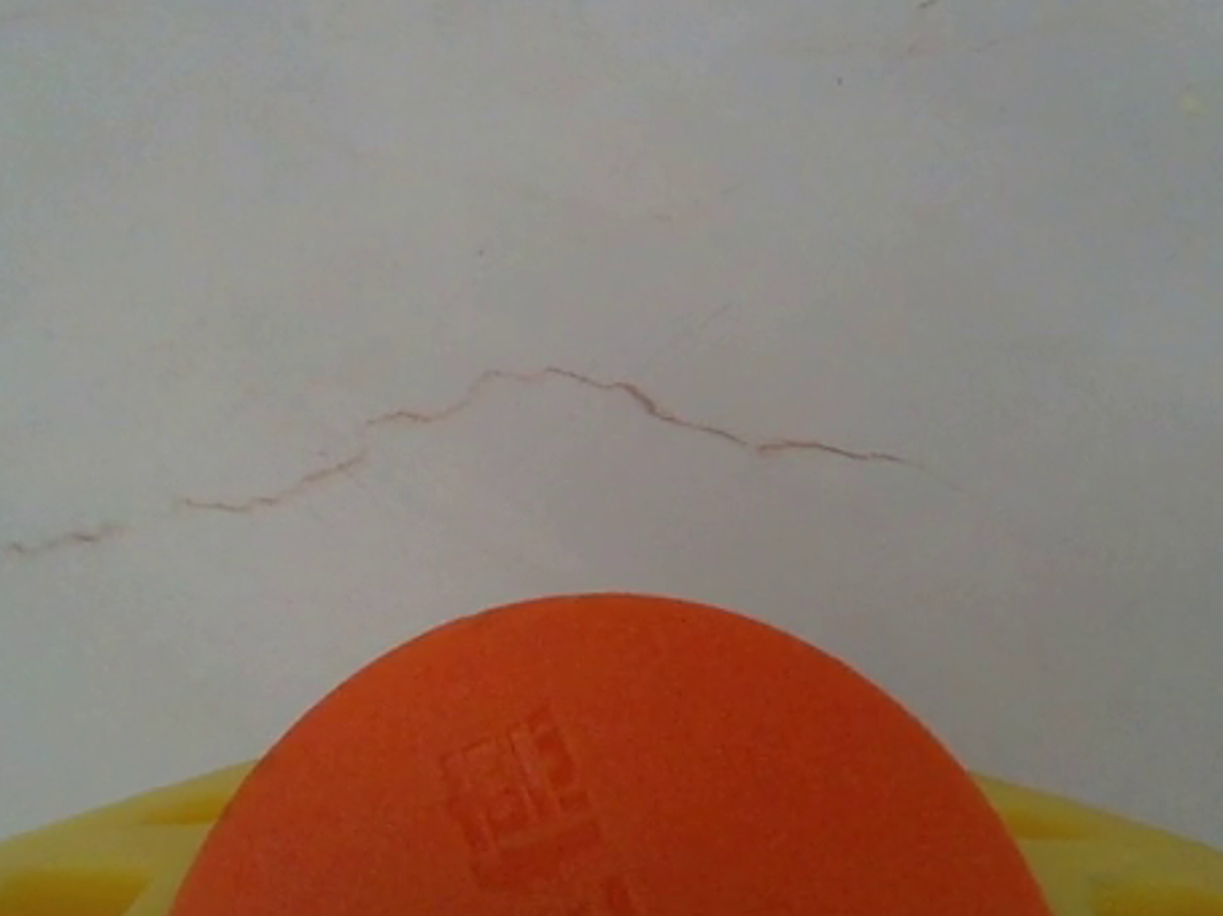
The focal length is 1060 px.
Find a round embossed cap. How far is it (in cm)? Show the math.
Position in the image: (596, 839)
Edge pixels: (208, 841), (1011, 841)
Apparent size = 1011 − 208 = 803 px
Actual size ≈ 4.7 cm
Distance = focal length × actual size / apparent size = 1060 × 4.7 / 803 = 6.2 cm
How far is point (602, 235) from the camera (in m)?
0.197
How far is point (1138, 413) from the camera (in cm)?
18.2
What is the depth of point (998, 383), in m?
0.185
